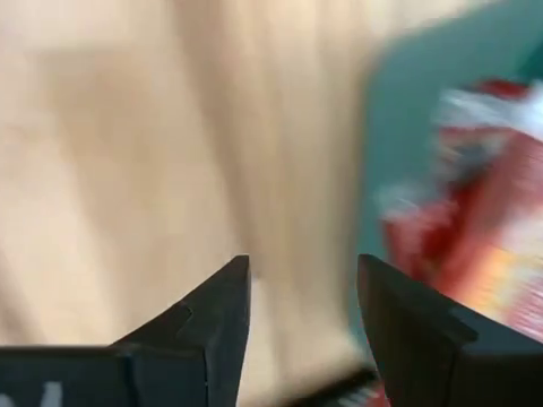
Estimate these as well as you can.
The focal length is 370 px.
Please determine how far apart the spot at pixel [256, 227] and the spot at pixel [19, 310] are.
[1] 13.6cm [2] 9.0cm

1

How do the spot at pixel [256, 227] and the spot at pixel [0, 138] compare, which is closer to the camera?
[1] the spot at pixel [256, 227] [2] the spot at pixel [0, 138]

2

The spot at pixel [377, 80]: more than 10cm from the lens or not?
[1] Yes [2] No

1

Which one's nearer, the spot at pixel [172, 173] or the spot at pixel [306, 325]?
[1] the spot at pixel [306, 325] [2] the spot at pixel [172, 173]

2

Tell me the distance from the camera to the spot at pixel [135, 81].
[1] 35.1cm [2] 18.5cm

2

